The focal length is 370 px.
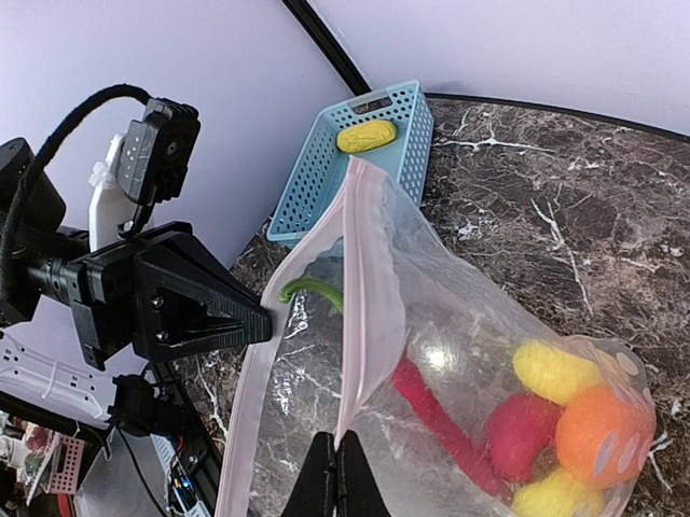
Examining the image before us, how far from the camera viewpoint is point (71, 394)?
39.8 cm

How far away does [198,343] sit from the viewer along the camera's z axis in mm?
189

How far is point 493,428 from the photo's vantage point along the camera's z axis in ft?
0.844

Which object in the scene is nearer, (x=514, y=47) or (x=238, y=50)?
(x=514, y=47)

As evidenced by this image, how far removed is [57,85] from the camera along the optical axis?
0.440 metres

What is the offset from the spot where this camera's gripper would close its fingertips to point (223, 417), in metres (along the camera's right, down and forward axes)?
(-0.173, 0.192, 0.425)

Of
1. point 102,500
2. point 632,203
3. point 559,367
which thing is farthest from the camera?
point 102,500

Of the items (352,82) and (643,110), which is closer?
(643,110)

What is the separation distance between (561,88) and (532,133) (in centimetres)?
9.2

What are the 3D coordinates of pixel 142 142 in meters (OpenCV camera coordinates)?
(-0.093, -0.057, 0.157)

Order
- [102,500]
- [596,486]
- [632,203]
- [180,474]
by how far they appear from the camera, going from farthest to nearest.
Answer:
[102,500] → [180,474] → [632,203] → [596,486]

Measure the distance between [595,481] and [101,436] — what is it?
89.1 cm

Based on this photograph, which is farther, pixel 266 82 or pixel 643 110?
pixel 266 82

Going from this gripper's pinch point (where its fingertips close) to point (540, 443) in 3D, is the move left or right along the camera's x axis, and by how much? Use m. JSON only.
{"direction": "right", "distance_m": 0.156}

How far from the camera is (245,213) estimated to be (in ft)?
2.444

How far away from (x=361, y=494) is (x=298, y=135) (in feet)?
2.514

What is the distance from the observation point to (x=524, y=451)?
231mm

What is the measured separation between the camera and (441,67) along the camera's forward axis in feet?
1.928

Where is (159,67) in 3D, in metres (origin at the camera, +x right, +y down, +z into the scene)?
(-0.309, -0.338, 0.538)

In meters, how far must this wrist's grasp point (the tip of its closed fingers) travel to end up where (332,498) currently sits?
0.024

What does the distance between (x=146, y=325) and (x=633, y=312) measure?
0.415 meters

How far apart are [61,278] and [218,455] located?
409 millimetres

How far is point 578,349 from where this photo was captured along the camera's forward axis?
11.02 inches

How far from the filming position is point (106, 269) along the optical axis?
0.515 feet

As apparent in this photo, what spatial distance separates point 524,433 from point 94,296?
0.303m

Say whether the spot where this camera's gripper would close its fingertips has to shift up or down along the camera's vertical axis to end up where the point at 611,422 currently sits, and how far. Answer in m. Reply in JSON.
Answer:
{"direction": "down", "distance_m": 0.060}

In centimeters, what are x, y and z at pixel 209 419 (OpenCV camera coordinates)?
(-20.1, 25.6, 53.1)
